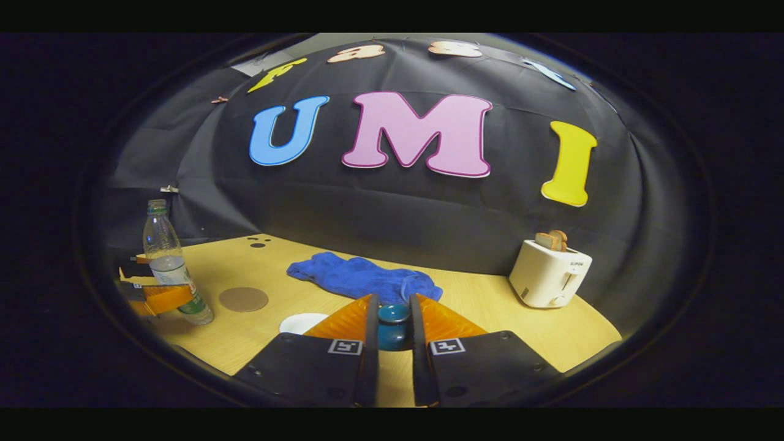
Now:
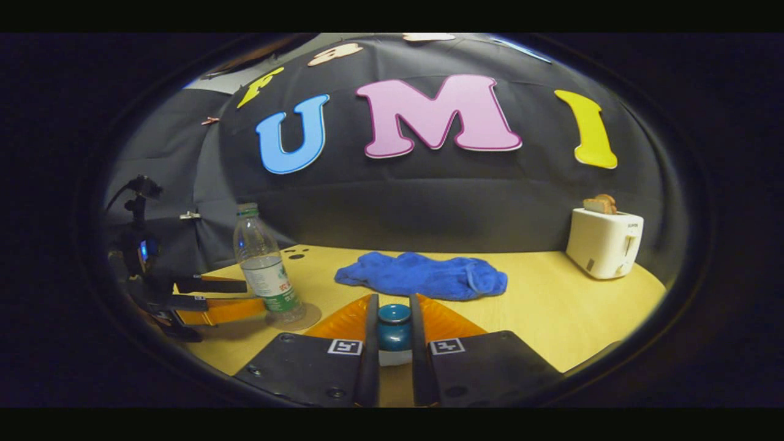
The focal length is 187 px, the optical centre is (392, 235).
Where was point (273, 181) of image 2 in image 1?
[253, 170]
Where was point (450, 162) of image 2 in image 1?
[416, 180]
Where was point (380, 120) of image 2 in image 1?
[364, 131]
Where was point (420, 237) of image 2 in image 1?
[373, 245]
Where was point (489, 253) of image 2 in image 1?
[433, 269]
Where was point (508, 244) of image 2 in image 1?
[456, 264]
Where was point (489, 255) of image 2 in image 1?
[432, 270]
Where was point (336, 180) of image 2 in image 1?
[309, 180]
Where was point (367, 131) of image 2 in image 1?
[350, 140]
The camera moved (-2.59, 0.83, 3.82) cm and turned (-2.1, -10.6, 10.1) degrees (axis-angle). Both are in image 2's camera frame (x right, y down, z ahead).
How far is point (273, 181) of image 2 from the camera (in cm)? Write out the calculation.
Same point in image 1: (253, 170)
Lens distortion: too large to triangulate
Depth by eye ~ 53.9 cm
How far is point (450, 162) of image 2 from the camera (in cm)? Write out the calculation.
Same point in image 1: (416, 180)
Lens distortion: too large to triangulate
Depth by eye ~ 36.9 cm
